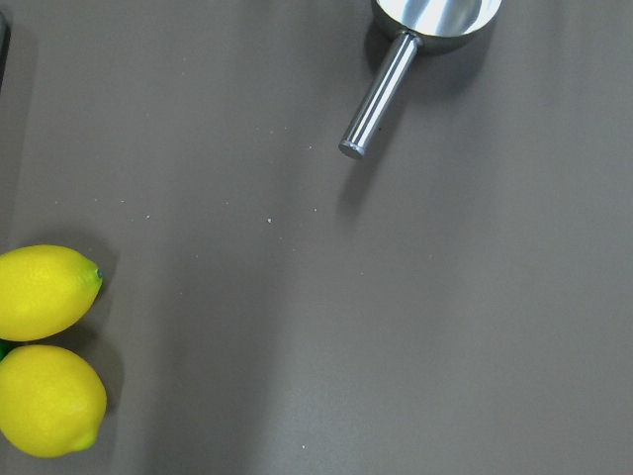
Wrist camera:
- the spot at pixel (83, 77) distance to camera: 14.9 in
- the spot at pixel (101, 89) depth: 14.8 in
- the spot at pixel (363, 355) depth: 14.0 in
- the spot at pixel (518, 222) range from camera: 14.0 in
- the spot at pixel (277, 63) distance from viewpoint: 14.6 in
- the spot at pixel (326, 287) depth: 14.2 in
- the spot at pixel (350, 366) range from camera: 14.0 in
